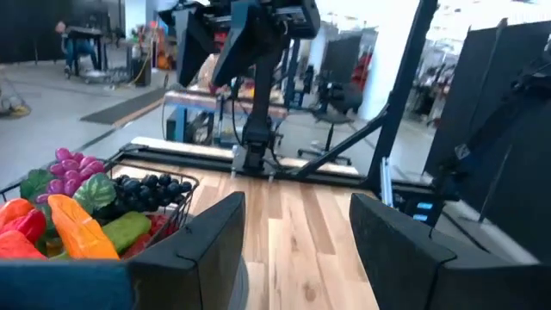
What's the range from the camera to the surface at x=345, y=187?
83.0 centimeters
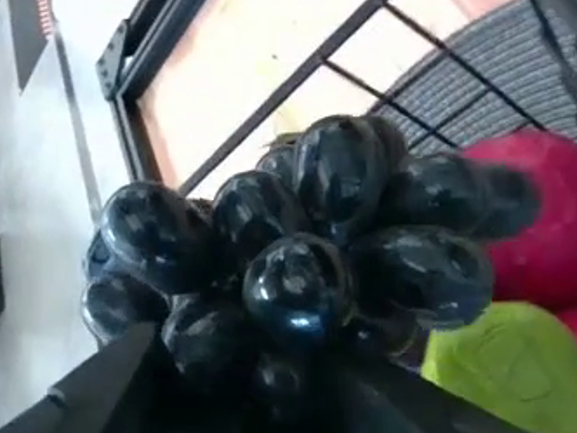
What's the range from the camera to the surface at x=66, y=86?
287.3 centimeters
